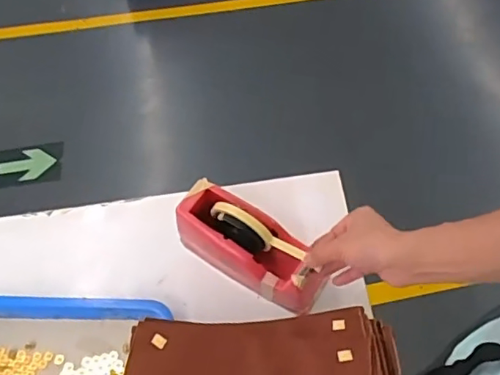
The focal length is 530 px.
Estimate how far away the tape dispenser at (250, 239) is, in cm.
66.8
